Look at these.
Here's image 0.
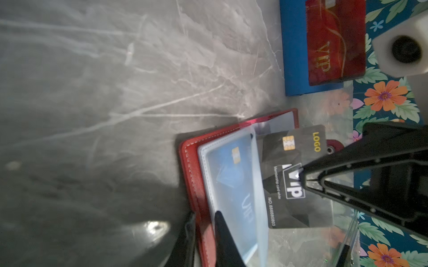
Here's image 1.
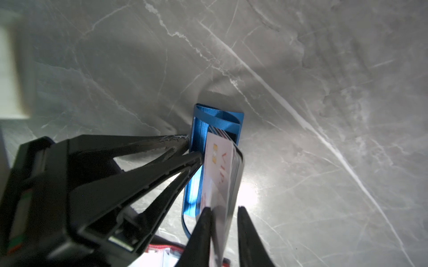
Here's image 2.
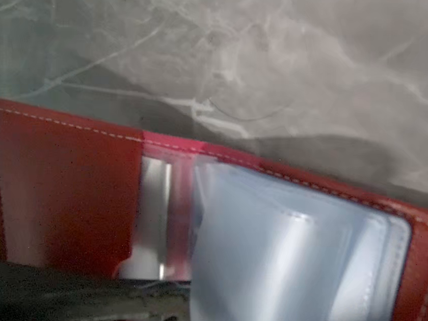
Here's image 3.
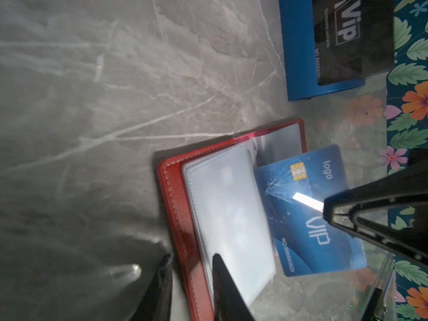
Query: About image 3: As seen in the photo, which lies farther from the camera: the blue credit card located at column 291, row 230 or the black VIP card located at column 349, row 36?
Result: The black VIP card.
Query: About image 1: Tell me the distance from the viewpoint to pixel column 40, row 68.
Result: 15.3 cm.
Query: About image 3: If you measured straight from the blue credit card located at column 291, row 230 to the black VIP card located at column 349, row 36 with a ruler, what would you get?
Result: 15.7 cm.
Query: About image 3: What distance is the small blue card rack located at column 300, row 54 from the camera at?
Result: 16.8 cm.
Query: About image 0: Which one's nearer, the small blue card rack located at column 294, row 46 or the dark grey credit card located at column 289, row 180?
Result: The dark grey credit card.
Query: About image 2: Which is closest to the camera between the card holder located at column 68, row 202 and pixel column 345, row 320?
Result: Pixel column 345, row 320.
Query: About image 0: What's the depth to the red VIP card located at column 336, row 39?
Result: 15.7 cm.
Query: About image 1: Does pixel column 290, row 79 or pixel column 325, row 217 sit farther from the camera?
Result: Pixel column 325, row 217.
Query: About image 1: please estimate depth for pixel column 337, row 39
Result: 11.4 cm.
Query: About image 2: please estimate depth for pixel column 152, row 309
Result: 11.0 cm.
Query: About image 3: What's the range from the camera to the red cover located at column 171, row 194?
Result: 9.2 cm.
